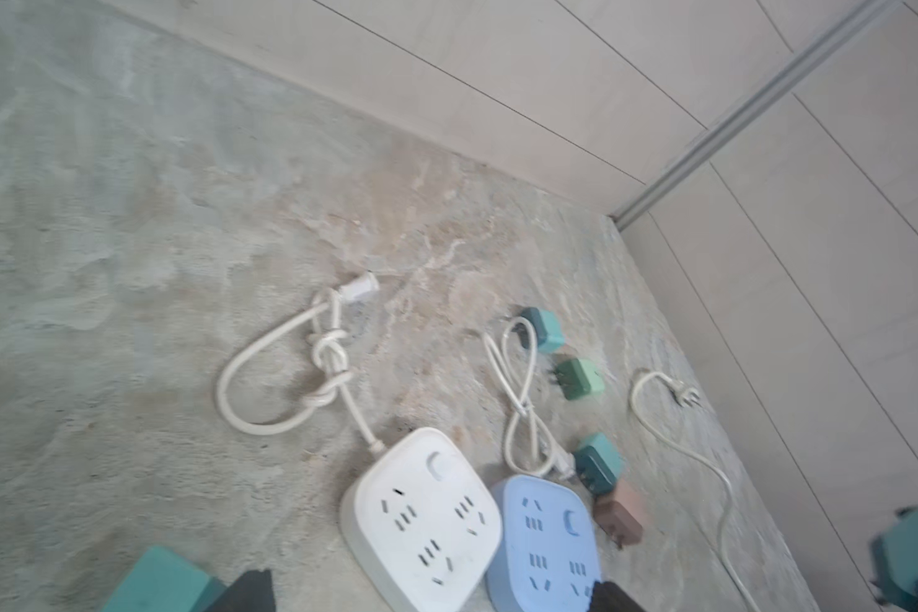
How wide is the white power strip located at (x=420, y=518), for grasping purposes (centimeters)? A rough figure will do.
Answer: 10
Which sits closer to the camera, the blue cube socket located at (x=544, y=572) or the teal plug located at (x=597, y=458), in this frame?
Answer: blue cube socket
